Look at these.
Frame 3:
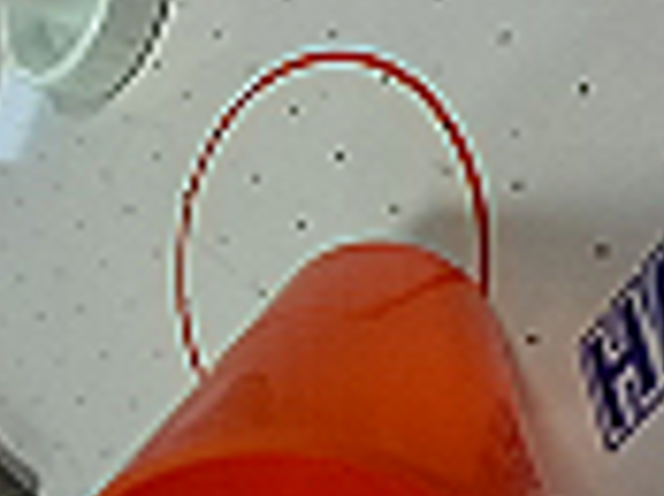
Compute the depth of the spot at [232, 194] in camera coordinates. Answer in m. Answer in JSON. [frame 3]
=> {"value_m": 0.233}
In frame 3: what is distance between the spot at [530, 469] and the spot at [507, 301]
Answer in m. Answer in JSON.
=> {"value_m": 0.056}
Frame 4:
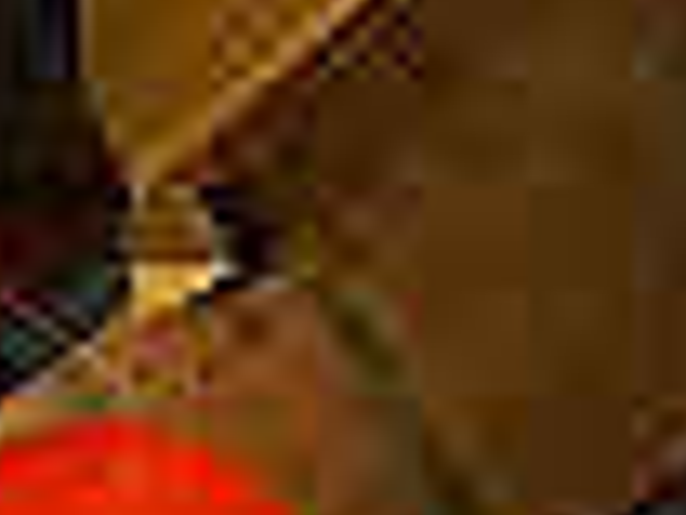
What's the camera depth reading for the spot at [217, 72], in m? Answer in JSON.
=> {"value_m": 0.239}
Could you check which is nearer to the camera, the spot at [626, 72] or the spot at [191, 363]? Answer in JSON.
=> {"value": "spot at [626, 72]"}
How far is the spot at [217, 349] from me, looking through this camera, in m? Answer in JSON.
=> {"value_m": 1.065}
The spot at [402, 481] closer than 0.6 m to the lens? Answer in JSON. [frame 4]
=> {"value": false}
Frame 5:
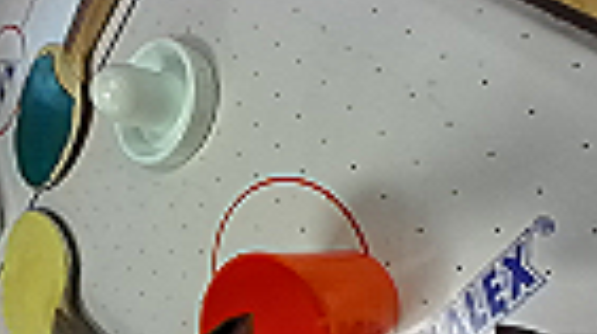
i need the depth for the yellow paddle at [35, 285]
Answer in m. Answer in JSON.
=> {"value_m": 0.431}
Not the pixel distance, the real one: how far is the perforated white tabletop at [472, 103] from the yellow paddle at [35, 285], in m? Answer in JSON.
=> {"value_m": 0.473}
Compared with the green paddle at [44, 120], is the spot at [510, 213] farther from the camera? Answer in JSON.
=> {"value": false}
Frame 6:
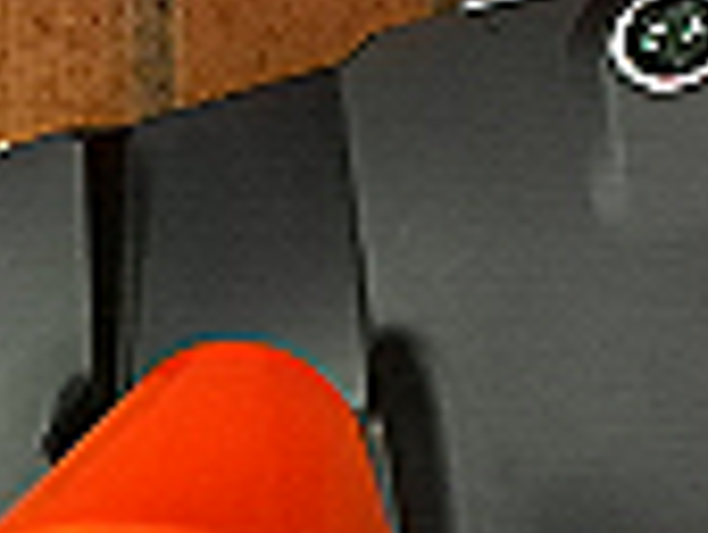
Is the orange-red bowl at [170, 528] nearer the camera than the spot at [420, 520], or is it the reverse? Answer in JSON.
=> {"value": "orange-red bowl at [170, 528]"}
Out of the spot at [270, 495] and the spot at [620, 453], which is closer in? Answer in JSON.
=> {"value": "spot at [270, 495]"}
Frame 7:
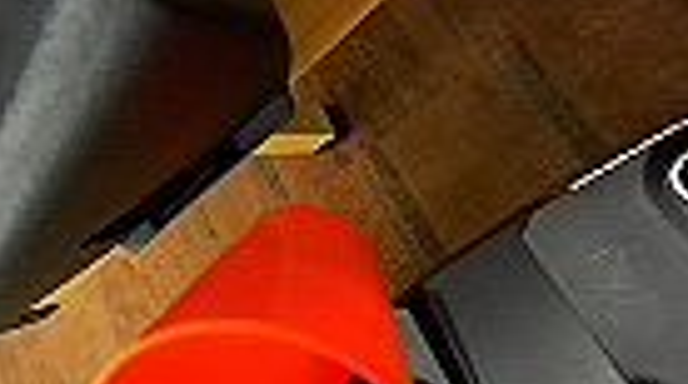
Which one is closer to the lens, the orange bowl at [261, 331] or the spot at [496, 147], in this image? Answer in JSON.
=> {"value": "orange bowl at [261, 331]"}
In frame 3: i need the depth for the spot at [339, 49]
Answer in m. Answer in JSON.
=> {"value_m": 0.201}
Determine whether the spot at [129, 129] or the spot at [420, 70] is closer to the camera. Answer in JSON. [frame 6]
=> {"value": "spot at [420, 70]"}
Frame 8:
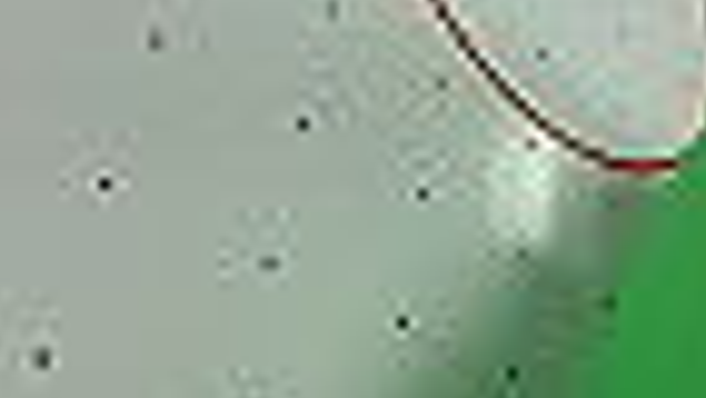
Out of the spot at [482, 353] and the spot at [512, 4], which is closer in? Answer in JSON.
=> {"value": "spot at [482, 353]"}
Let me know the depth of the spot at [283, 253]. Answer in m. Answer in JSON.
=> {"value_m": 0.144}
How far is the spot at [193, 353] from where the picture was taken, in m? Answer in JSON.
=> {"value_m": 0.130}
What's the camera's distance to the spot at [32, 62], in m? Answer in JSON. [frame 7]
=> {"value_m": 0.089}
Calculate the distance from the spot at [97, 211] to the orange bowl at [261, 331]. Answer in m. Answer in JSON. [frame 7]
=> {"value_m": 0.085}
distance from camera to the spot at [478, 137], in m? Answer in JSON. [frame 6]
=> {"value_m": 0.462}
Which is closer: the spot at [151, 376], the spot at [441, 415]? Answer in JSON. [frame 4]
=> {"value": "spot at [441, 415]"}
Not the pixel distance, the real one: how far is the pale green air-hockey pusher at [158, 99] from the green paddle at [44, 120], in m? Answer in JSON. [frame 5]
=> {"value_m": 0.243}
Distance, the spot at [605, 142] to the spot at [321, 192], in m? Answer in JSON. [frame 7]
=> {"value_m": 0.572}
